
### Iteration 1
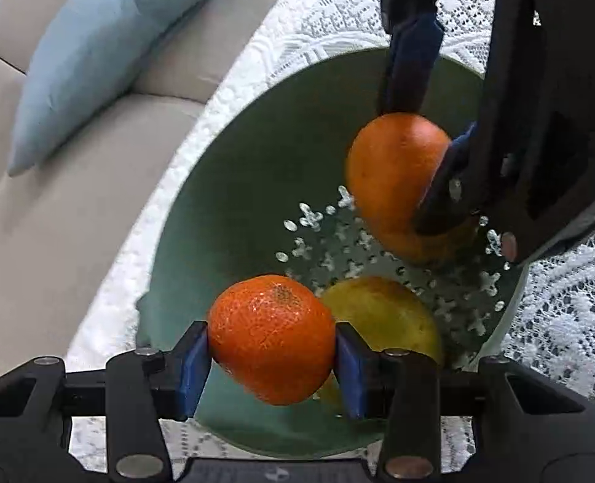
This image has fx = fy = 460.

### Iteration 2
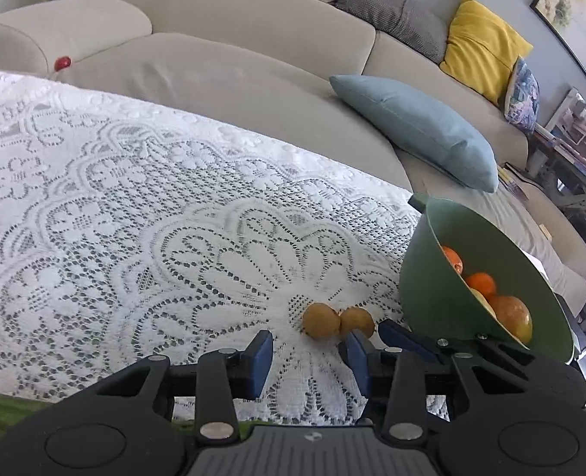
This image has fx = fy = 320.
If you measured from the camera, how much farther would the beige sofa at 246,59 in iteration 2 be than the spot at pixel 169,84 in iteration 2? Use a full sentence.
How much farther the beige sofa at 246,59 in iteration 2 is than the spot at pixel 169,84 in iteration 2 from the camera: 23.7 cm.

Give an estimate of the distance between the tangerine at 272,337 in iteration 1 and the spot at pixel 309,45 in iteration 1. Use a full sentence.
A straight line from the tangerine at 272,337 in iteration 1 to the spot at pixel 309,45 in iteration 1 would be 33.0 cm long.

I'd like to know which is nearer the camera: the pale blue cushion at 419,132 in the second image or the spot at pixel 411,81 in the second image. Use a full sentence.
Measured from the camera, the closer of the pale blue cushion at 419,132 in the second image and the spot at pixel 411,81 in the second image is the pale blue cushion at 419,132 in the second image.

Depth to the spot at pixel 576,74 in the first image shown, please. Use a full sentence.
The photo places the spot at pixel 576,74 in the first image shown at a depth of 6.1 cm.

